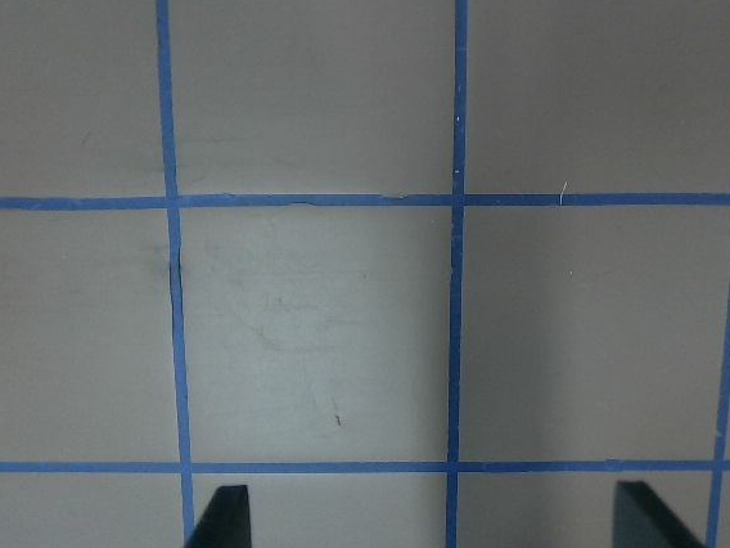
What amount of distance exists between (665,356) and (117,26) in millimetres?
537

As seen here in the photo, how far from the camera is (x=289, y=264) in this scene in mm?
510

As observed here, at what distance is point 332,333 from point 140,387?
0.176 metres

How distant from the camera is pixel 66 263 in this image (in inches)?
20.29

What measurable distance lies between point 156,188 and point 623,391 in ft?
1.443

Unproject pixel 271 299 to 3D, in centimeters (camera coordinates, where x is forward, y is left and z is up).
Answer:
(51.4, 8.0, -2.2)

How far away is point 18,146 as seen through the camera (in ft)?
1.649

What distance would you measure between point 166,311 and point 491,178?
30.0cm

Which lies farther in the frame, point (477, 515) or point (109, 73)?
point (477, 515)

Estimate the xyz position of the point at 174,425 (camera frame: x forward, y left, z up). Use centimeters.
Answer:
(53.2, 16.9, -13.4)

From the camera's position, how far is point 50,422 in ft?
1.757

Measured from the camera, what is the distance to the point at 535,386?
0.518 m

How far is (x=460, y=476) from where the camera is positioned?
0.532 meters

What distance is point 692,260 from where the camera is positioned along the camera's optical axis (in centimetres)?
49.9

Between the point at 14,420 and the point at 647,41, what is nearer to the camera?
the point at 647,41

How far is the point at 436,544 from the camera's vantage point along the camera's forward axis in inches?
21.31

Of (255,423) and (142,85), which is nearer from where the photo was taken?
(142,85)

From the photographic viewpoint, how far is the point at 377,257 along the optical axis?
50.7 centimetres

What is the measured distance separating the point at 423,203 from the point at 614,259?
170 millimetres

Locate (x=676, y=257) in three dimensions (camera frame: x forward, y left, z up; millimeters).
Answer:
(499, -266, 14)

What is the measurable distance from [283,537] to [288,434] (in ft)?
0.326
